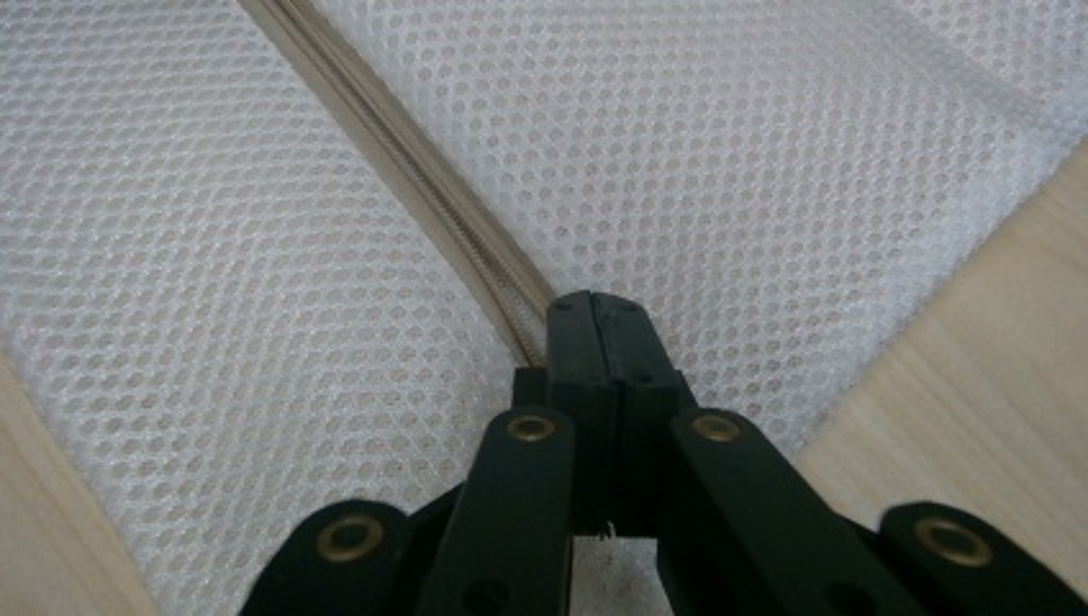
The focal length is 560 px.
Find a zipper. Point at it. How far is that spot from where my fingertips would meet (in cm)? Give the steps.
Where the fingertips would meet: at (587, 340), depth ≈ 11.2 cm
Zipper: at (386, 134), depth ≈ 12.5 cm
Ahead = object depth - fingertip depth = 12.5 - 11.2 = 1.3 cm
Right of the fingertips ≈ -4.4 cm
Down from the fingertips ≈ -4.5 cm
Distance = √(ahead² + right² + down²) = √(1.3² + (-4.4)² + (-4.5)²) = 6.4 cm
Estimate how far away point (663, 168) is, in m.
0.11
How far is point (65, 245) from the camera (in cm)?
11.5
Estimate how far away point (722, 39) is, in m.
0.13
